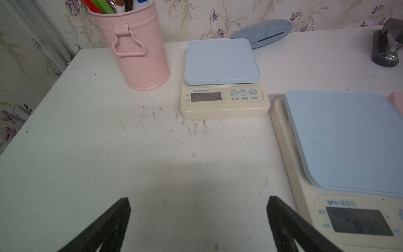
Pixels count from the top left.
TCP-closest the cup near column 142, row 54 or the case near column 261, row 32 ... the cup
